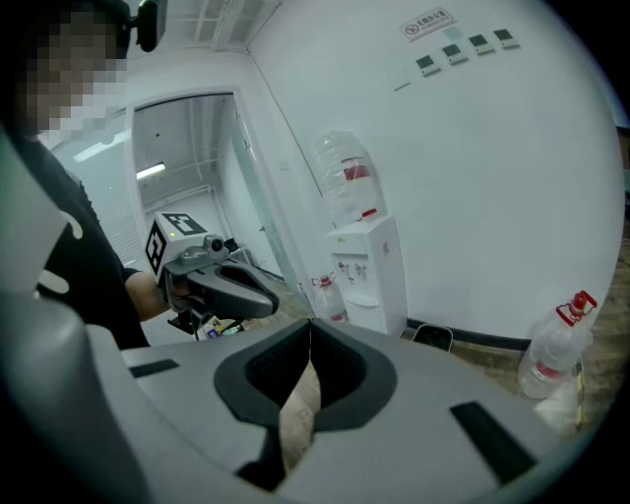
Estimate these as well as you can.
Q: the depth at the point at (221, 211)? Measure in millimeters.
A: Around 4057 mm.
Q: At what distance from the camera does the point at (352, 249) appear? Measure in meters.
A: The camera is 0.701 m from the point at (352, 249).
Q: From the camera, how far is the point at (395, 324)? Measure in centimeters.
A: The camera is 81.8 cm from the point at (395, 324).
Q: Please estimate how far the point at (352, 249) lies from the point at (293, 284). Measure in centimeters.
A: Around 111.4 cm.
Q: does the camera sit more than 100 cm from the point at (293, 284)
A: Yep.
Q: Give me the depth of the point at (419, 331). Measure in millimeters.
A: Approximately 688 mm.
